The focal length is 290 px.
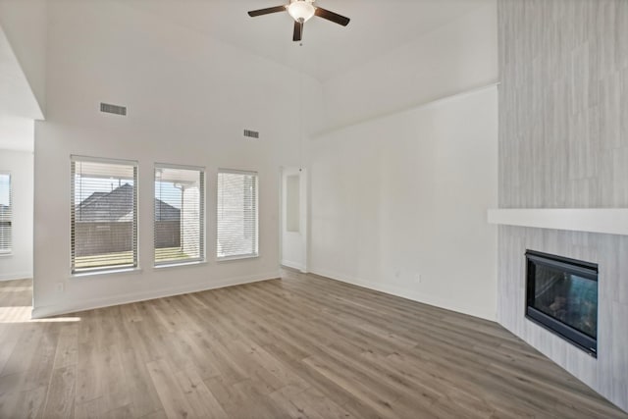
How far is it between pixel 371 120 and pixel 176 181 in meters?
3.78

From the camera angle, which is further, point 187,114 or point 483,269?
point 187,114

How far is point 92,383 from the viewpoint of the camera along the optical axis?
7.89 ft

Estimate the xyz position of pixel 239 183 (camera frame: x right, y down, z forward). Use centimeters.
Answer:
(-153, -53, 591)

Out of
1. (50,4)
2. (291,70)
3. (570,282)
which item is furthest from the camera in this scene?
(291,70)

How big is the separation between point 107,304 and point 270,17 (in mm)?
5235

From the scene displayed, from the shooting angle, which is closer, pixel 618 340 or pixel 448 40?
pixel 618 340

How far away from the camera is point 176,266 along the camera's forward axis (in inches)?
198

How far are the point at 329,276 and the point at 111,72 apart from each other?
5.35 m

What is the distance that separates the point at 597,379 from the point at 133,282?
570cm

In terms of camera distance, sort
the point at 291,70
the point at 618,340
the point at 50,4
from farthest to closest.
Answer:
the point at 291,70, the point at 50,4, the point at 618,340

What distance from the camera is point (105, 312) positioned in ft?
13.5

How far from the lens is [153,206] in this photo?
189 inches

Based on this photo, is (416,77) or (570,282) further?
(416,77)

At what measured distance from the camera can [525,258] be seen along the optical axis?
3.29 metres

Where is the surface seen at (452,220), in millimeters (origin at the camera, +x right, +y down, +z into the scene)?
(2079, 162, 4301)

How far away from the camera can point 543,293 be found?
3070mm

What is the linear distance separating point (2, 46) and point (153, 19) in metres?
3.47

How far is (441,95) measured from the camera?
4742 mm

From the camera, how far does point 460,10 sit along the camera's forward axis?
4383 mm

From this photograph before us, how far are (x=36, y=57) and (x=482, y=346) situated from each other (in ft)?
19.5

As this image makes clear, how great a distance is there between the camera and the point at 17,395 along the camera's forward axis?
7.34 feet

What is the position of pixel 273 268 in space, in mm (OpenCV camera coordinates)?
(-891, 1288, 6285)
